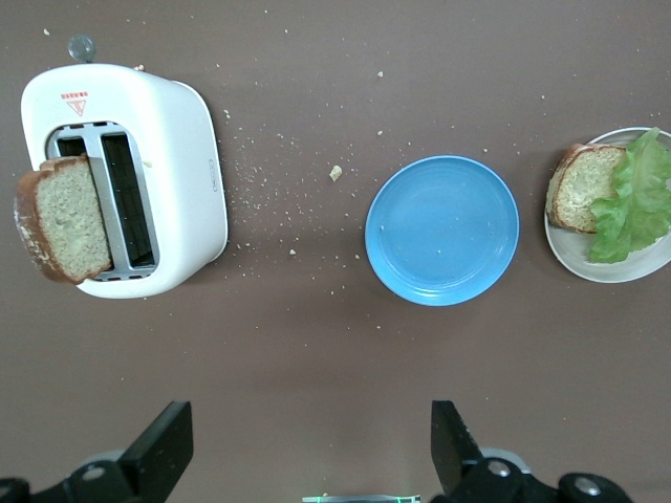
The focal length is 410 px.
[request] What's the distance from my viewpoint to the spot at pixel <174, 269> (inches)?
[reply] 15.8 in
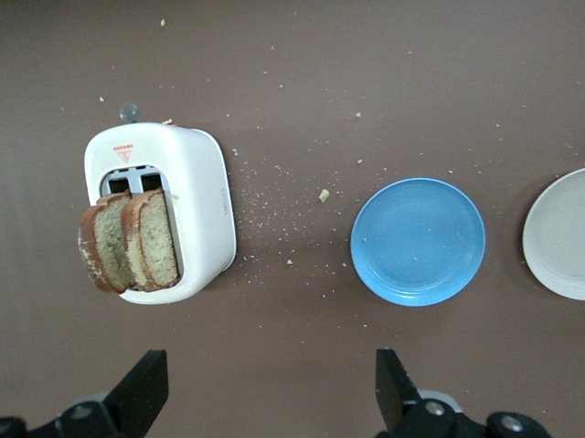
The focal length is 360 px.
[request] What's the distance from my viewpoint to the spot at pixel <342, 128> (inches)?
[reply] 21.1 in
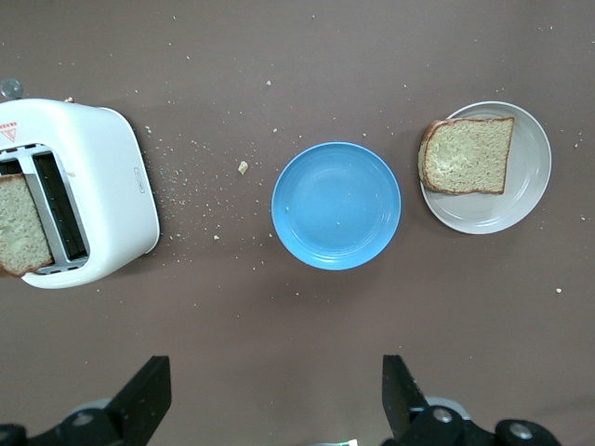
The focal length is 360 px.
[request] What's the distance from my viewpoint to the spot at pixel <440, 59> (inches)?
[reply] 20.7 in
